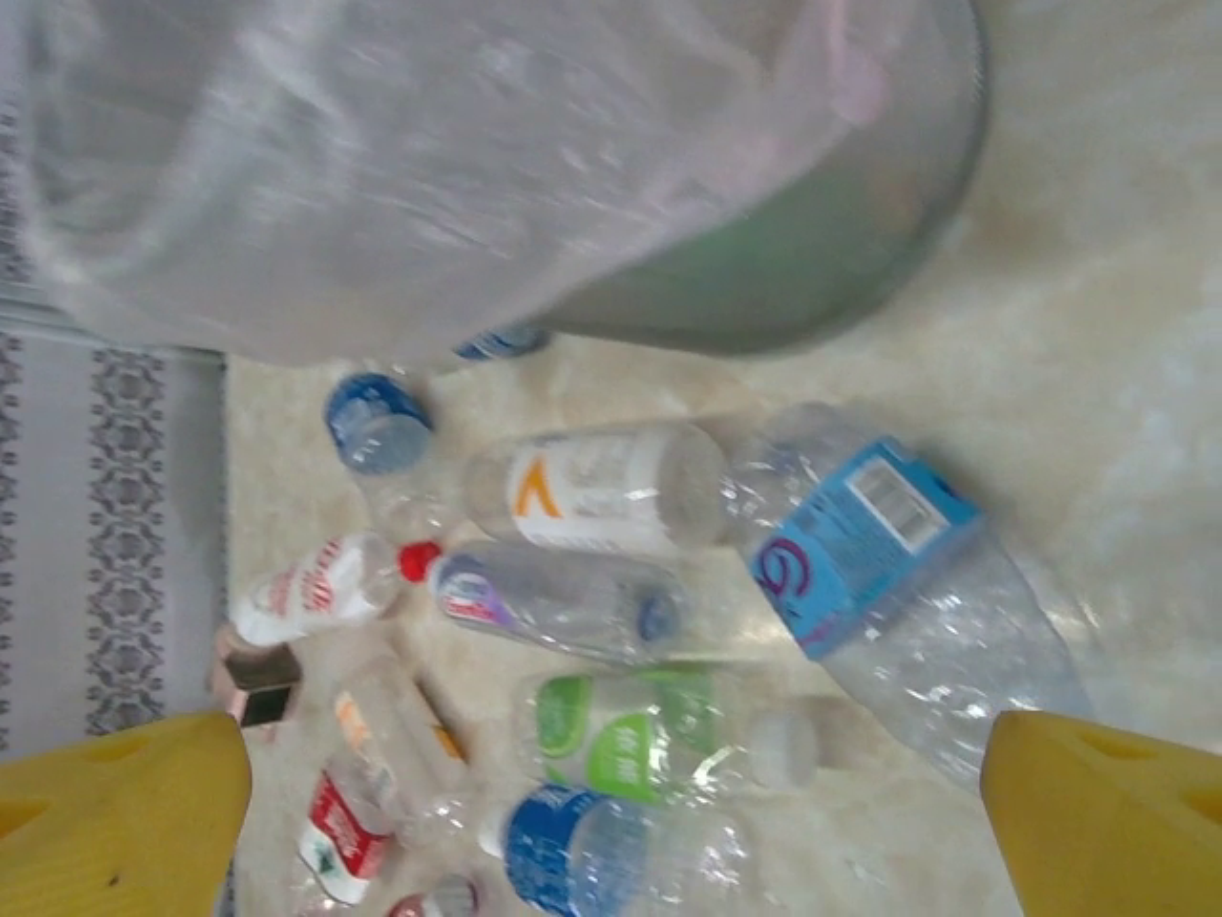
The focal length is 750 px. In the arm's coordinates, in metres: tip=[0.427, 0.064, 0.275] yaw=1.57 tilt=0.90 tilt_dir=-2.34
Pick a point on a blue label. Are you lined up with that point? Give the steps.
Blue label: pixel (884, 514)
Where the gripper would land if it went straight down: (1069, 621)
Offset right in the image ≈ -0.051 m
Offset up in the image ≈ 0.041 m
Image right, in the arm's axes = (cos(yaw), sin(yaw)) = (cos(1.57), sin(1.57)) = (0.001, 1.000)
Image up, in the arm's axes = (-sin(yaw), cos(yaw)) = (-1.000, 0.001)
Move = offset right · image right + offset up · image up = -0.051 · (0.001, 1.000) + 0.041 · (-1.000, 0.001) = (-0.041, -0.051) m
Target = tip + move = (0.427, 0.064) + (-0.041, -0.051) = (0.386, 0.013) m
Distance to move = √((-0.041)² + (-0.051)²) = 0.065 m
Lined up (within 0.02 m)? 0.065 ≥ 0.02, so no
